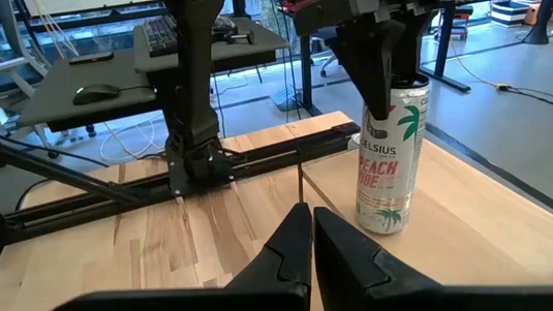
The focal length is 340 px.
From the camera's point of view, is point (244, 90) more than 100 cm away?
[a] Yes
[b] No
a
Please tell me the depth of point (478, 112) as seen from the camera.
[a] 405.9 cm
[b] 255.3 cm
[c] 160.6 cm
b
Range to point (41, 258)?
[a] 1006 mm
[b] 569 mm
b
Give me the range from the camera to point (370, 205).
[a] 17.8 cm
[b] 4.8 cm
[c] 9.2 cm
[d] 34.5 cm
d
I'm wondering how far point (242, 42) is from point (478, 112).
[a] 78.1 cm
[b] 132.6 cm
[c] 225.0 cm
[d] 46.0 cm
c
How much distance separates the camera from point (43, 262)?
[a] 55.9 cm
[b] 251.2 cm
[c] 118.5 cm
a
